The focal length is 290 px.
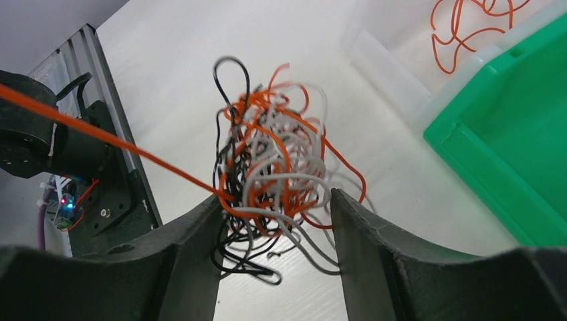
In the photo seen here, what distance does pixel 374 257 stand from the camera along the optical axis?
3.14 inches

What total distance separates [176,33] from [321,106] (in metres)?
0.269

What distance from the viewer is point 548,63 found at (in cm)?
19.0

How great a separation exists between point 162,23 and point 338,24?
0.282 meters

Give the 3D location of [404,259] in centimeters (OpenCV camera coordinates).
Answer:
(2.7, 2.1, 6.2)

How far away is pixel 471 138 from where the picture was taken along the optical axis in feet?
0.645

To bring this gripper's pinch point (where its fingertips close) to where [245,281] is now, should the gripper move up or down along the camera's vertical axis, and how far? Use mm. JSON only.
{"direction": "down", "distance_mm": 93}

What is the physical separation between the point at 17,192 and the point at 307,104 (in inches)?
18.04

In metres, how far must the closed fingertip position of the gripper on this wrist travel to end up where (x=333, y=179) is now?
0.127

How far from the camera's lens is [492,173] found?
188 millimetres

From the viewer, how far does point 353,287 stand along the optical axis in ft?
0.339

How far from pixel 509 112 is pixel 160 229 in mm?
269

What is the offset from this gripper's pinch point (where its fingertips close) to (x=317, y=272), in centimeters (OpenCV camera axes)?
(3.2, 7.7, 9.5)

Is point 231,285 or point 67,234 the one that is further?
point 67,234

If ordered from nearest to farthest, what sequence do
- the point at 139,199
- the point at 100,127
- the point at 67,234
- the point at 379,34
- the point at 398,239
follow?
1. the point at 398,239
2. the point at 379,34
3. the point at 139,199
4. the point at 67,234
5. the point at 100,127

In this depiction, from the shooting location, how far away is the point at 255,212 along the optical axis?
0.421ft

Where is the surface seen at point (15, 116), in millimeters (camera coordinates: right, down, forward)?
(-244, -42, 263)

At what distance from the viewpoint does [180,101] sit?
37.4 cm

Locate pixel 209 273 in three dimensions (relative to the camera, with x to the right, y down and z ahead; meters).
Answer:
(-0.027, 0.042, 0.108)

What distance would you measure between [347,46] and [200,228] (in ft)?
0.789

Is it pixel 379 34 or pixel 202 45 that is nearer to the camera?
pixel 379 34

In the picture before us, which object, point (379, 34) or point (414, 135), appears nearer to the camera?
point (414, 135)

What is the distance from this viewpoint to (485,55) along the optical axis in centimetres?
17.9

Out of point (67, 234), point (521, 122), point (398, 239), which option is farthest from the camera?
point (67, 234)

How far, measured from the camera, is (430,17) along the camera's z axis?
28.3 centimetres

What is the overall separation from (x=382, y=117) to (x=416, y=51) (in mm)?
74

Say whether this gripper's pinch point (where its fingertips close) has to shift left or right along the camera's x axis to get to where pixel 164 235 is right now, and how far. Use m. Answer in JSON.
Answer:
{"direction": "left", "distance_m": 0.034}
